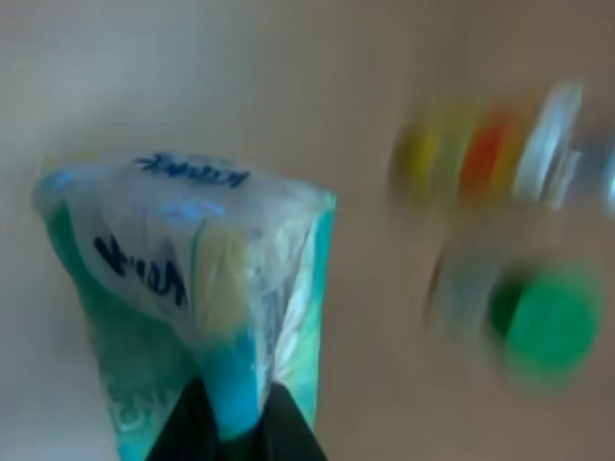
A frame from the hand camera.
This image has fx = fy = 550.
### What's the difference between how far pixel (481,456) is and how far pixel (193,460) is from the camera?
366 mm

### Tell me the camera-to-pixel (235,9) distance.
310 mm

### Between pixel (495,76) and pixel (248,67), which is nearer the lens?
Pixel (248,67)

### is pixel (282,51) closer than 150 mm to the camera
No

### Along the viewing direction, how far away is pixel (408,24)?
350 mm

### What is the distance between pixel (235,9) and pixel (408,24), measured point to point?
113 mm

